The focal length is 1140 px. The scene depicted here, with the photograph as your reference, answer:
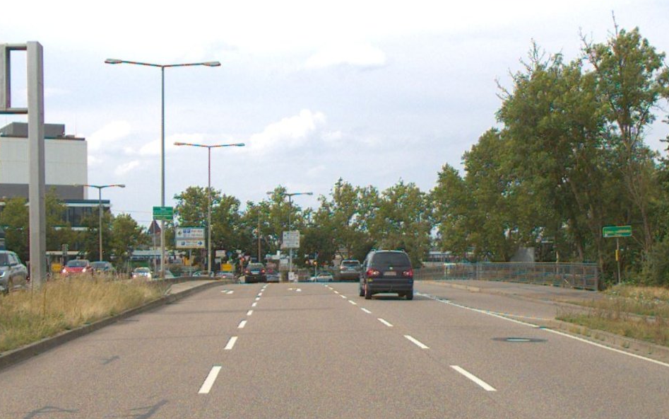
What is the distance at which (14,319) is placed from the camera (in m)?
22.2

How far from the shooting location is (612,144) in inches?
1909

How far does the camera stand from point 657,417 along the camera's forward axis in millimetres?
10978

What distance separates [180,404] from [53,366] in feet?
18.0

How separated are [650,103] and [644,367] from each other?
3334cm

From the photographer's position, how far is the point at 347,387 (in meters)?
13.4

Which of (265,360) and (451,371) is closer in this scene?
(451,371)

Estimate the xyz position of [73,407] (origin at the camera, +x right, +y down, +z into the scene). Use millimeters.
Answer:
(-2713, 1961, 11774)

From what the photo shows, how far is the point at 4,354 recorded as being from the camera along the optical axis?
16.9 m

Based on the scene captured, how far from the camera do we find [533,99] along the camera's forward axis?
4782 cm

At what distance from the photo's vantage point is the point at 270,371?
15262 mm

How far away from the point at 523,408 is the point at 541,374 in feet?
11.8

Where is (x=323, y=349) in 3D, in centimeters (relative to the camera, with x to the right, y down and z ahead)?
(-17, 221, 1895)

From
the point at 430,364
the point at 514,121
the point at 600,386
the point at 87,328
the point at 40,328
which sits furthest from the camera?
the point at 514,121

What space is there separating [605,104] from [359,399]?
34.9 metres

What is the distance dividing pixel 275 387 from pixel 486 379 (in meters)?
2.67

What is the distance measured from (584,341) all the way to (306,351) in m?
5.73

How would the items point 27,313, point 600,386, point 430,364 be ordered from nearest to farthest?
point 600,386, point 430,364, point 27,313

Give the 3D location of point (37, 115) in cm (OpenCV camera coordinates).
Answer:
(-819, -244, 3139)

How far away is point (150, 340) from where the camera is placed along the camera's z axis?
22.0 m

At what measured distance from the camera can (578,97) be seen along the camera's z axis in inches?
1736

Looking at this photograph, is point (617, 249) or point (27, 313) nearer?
point (27, 313)

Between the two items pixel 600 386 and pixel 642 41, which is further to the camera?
pixel 642 41
